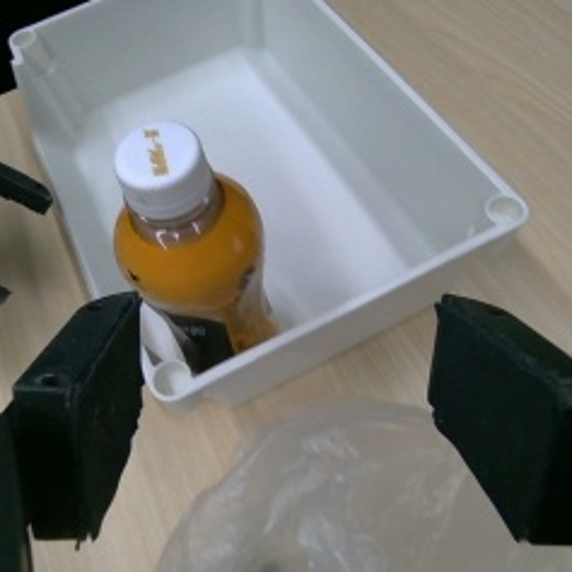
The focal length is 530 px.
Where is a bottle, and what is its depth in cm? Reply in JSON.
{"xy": [189, 240], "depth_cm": 18.6}
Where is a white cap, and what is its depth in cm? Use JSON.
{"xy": [162, 170], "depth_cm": 16.5}
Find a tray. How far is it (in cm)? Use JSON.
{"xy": [384, 201], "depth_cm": 34.7}
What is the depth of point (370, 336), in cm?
30.2
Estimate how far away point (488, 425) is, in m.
0.082
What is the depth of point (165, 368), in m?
0.230
